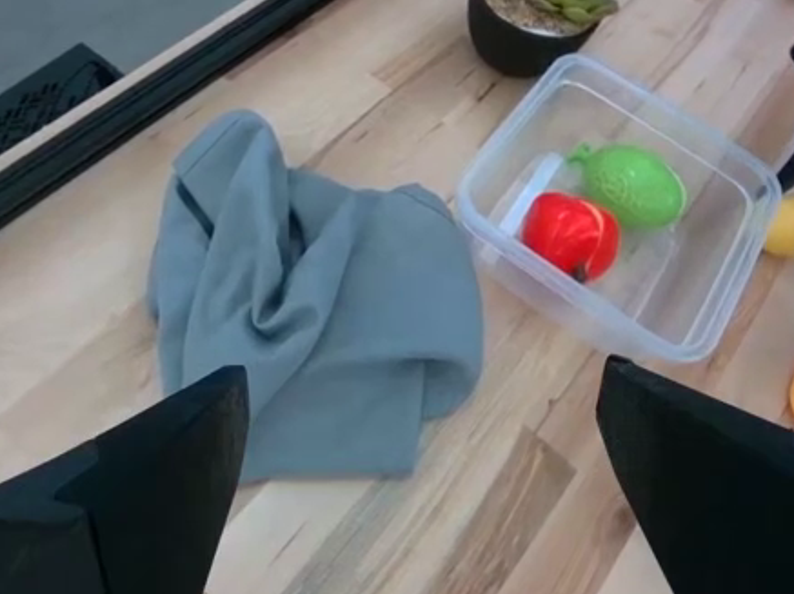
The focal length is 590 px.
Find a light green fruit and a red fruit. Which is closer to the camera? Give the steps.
Light green fruit: pixel (636, 188), depth ≈ 39.2 cm
Red fruit: pixel (571, 233), depth ≈ 35.4 cm
Comparison: 35.4 < 39.2
Closer: red fruit
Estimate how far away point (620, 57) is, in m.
0.508
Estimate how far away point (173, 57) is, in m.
0.418
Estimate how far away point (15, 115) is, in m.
0.698
